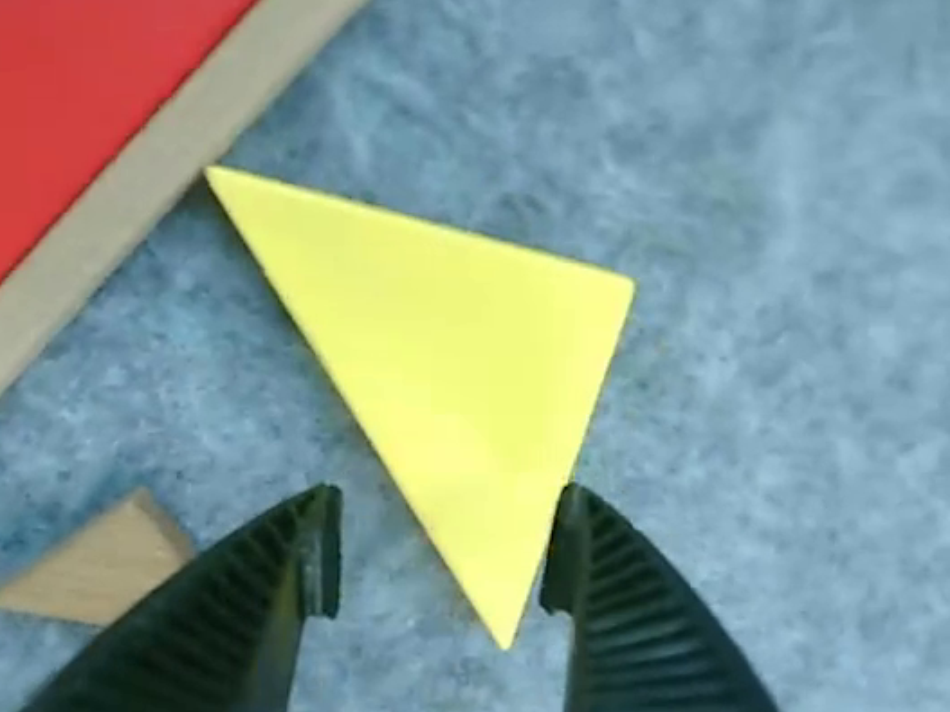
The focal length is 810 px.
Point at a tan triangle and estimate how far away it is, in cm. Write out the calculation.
Pixel: (94, 566)
Edge pixels: (37, 616), (172, 520)
Size in the image = √((172 − 37)² + (616 − 520)²) = 166 px
Actual size ≈ 2.8 cm
Distance = focal length × actual size / size in the image = 810 × 2.8 / 166 = 13.7 cm
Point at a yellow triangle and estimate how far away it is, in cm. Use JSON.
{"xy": [446, 348], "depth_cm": 13.1}
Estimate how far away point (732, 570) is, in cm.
15.1
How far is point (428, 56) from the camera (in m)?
0.126
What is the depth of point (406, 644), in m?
0.154
